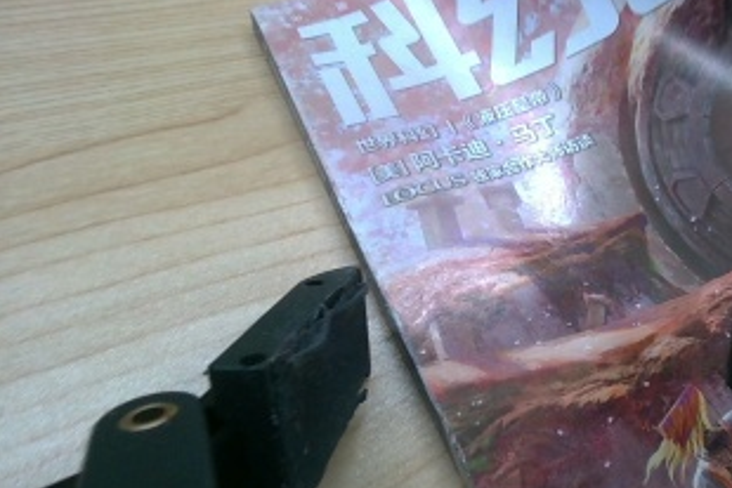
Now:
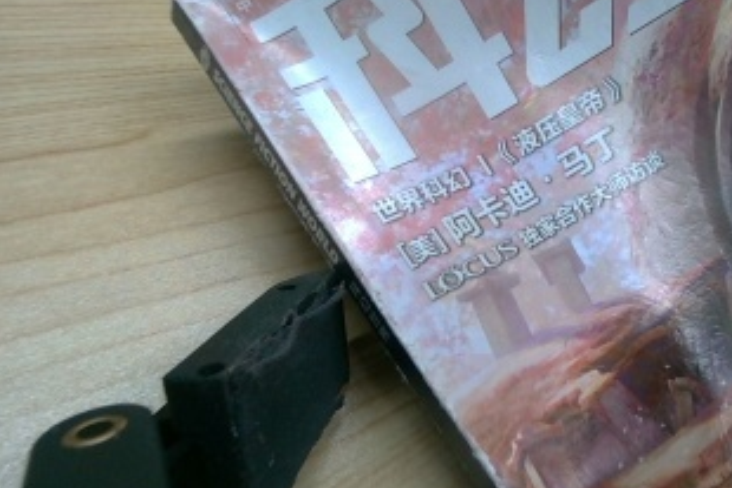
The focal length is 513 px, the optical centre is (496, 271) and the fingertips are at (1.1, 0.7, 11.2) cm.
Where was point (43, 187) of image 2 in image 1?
[161, 156]
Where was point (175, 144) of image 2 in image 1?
[262, 117]
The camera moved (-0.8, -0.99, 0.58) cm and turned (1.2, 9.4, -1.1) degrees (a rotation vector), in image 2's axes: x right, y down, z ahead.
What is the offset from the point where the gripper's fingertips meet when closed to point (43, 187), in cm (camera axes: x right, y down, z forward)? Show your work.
Match in image 1: (161, 156)
Lens distortion: small
With the camera's turn undone = (161, 156) rotated by (-1.2, -9.4, 1.1) degrees = (30, 144)
Disparity in y = 144 − 187 = -43 px
Pixels from centre = 144 − 271 = -127 px
Depth = (focal length × move down − pixels from centre × move ahead) / disparity = (513 × (-0.99) − (-127) × 0.58) / (-43) = (-507.87 − (-73.66)) / (-43) = -434.21 / (-43) = 10.1 cm
Right of the camera = (x − centre x) × depth / focal length = (43 − 496) × 10.1 / 513 = -8.9 cm
Down from the camera = (y − centre y) × depth / focal length = (187 − 271) × 10.1 / 513 = -1.7 cm
Offset = (right, down, depth) − fingertips = (-8.9, -1.7, 10.1) − (1.1, 0.7, 11.2) = (-10.0, -2.4, -1.1) cm
If I closed now, would that point be between the fingertips? no
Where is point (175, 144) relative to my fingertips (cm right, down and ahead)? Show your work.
Match in image 1: (262, 117)
Lens distortion: small
With the camera's turn undone = (262, 117) rotated by (-1.2, -9.4, 1.1) degrees = (156, 109)
Disparity in y = 109 − 144 = -35 px
Pixels from centre = 109 − 271 = -162 px
Depth = (focal length × move down − pixels from centre × move ahead) / disparity = (513 × (-0.99) − (-162) × 0.58) / (-35) = (-507.87 − (-93.96)) / (-35) = -413.91 / (-35) = 11.8 cm
Right of the camera = (x − centre x) × depth / focal length = (175 − 496) × 11.8 / 513 = -7.4 cm
Down from the camera = (y − centre y) × depth / focal length = (144 − 271) × 11.8 / 513 = -2.9 cm
Offset = (right, down, depth) − fingertips = (-7.4, -2.9, 11.8) − (1.1, 0.7, 11.2) = (-8.5, -3.6, 0.6) cm
If I closed now, would that point be between the fingertips? no
